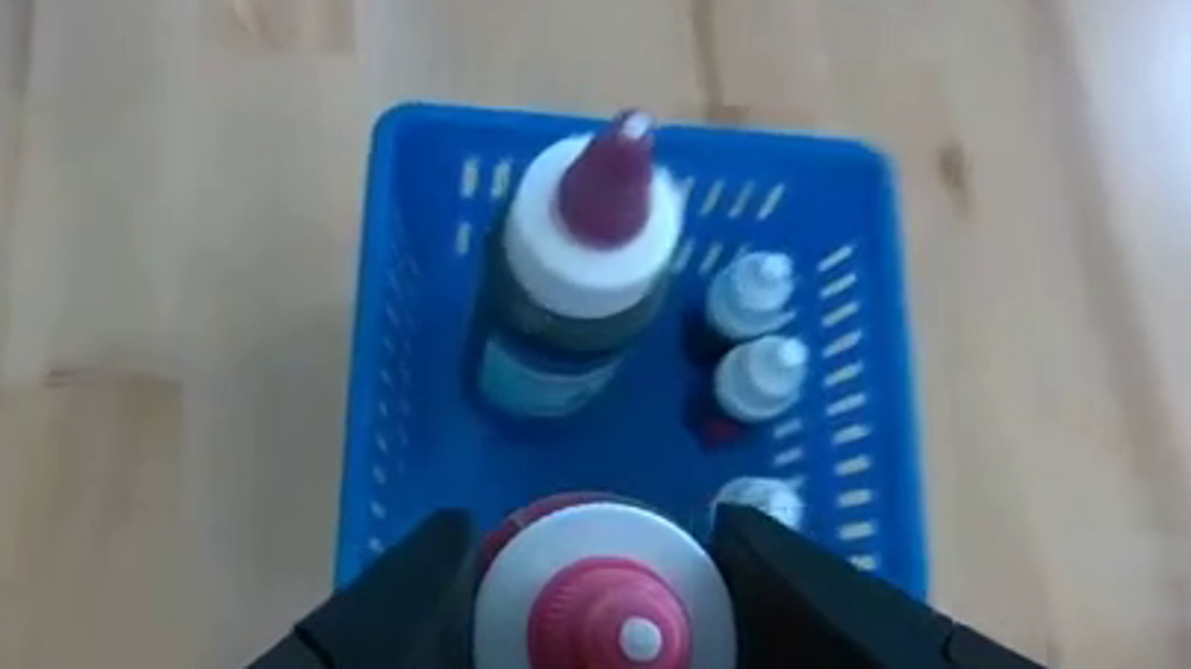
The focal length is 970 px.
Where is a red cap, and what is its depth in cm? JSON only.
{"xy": [594, 643], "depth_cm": 8.9}
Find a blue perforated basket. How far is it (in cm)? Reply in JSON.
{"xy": [425, 375], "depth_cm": 23.9}
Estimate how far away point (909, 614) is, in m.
0.078
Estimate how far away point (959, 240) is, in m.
0.274
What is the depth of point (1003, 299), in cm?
27.1
